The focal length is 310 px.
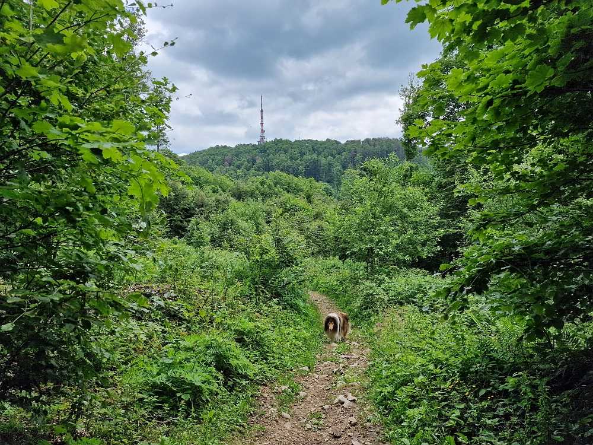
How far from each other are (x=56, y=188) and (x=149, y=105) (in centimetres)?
187

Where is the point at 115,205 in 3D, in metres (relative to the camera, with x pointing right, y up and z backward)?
(-1.70, 0.16, -2.89)

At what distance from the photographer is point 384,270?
47.2ft

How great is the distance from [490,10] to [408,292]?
33.1 feet

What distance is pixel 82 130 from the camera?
1596mm

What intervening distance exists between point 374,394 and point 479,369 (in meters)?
1.93

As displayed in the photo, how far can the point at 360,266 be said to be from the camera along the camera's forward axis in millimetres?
15273

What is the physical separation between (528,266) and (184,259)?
9.02 metres

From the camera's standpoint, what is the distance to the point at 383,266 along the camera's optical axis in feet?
47.9

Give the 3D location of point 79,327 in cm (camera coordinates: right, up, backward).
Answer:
(-174, -84, -246)

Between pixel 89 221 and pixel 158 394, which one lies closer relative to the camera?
pixel 89 221

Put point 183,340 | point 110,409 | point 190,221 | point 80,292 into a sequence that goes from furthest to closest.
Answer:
point 190,221 > point 183,340 > point 110,409 > point 80,292

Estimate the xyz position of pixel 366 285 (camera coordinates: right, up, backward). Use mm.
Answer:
(2925, -2626, -12883)

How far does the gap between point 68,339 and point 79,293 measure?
0.62 m

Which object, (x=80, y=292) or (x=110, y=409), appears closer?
(x=80, y=292)

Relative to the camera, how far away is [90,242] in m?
2.44

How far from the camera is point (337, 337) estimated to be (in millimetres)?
9570

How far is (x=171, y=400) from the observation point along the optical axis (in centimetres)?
456

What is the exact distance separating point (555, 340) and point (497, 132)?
3174 mm

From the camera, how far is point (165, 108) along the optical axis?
13.6ft

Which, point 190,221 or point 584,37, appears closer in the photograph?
point 584,37

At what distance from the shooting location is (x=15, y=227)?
236cm

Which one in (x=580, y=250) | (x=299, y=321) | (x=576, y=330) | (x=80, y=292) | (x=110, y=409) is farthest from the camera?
(x=299, y=321)
